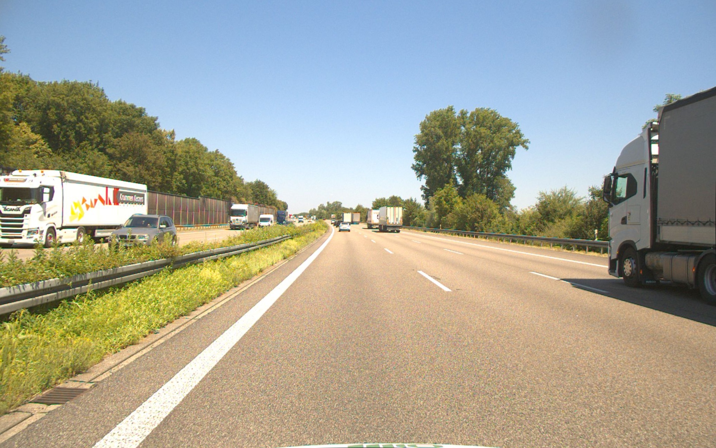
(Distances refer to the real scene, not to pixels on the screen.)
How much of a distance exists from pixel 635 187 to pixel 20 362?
14.3m

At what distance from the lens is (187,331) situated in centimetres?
857

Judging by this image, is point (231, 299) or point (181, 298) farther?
point (231, 299)

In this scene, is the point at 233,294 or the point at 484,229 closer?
the point at 233,294

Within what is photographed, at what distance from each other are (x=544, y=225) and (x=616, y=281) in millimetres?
35460

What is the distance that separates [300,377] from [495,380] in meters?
1.96

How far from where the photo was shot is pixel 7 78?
1640 inches

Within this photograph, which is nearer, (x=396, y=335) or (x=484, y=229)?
(x=396, y=335)

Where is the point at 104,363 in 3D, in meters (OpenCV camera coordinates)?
(-2.89, 1.51, 6.70)

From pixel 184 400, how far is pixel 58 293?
4.05 m

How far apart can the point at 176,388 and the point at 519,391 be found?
319 cm

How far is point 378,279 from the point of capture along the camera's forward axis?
54.2 ft

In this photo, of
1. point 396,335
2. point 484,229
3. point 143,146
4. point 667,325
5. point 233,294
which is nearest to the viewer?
point 396,335

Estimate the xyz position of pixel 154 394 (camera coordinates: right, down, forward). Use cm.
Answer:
(-185, 146, 531)

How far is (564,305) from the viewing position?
449 inches

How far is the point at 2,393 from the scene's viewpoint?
4.87 m

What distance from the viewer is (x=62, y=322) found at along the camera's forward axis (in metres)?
7.62

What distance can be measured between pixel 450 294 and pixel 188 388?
8.46 m

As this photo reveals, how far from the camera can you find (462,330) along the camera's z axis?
871 centimetres

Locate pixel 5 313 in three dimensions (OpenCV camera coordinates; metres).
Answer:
(-4.15, 1.02, 6.96)

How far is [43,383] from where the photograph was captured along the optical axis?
5.44m

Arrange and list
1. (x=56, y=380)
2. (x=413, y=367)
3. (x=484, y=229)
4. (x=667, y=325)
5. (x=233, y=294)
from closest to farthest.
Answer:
1. (x=56, y=380)
2. (x=413, y=367)
3. (x=667, y=325)
4. (x=233, y=294)
5. (x=484, y=229)

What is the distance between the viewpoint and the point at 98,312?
767 cm
